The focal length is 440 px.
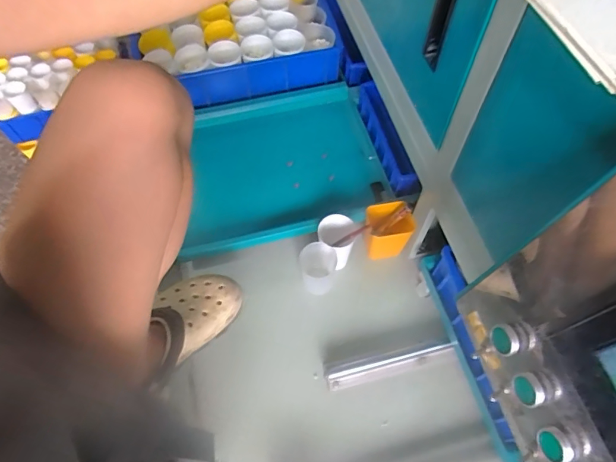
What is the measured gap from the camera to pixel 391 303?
765 mm

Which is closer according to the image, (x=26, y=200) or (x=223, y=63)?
(x=26, y=200)

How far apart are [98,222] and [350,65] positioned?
25.30 inches

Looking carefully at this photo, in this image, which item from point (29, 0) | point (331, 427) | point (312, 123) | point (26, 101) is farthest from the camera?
point (26, 101)

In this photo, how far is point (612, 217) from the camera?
1.841 ft

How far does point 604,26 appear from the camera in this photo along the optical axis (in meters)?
0.219

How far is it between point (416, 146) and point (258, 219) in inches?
11.43

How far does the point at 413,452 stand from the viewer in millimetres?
657

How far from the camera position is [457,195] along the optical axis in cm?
57.7

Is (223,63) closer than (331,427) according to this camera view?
No

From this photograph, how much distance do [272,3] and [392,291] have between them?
25.29 inches

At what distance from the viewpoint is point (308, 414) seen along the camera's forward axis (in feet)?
2.247

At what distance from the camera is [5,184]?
159.1 centimetres

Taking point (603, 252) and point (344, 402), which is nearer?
point (603, 252)

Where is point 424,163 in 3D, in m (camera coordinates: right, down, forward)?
(0.175, -0.102, 0.657)

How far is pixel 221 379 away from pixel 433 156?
1.539 ft

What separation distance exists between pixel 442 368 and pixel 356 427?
0.556 ft

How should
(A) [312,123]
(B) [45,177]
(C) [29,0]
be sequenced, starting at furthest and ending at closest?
1. (A) [312,123]
2. (B) [45,177]
3. (C) [29,0]

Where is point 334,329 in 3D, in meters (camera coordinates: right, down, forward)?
(0.045, 0.167, 0.745)

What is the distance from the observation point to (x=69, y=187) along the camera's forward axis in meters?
0.348

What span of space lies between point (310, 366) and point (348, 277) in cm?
16.7

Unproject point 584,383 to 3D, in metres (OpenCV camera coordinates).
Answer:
(0.208, 0.115, 0.328)

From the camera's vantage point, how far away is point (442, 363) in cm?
71.3
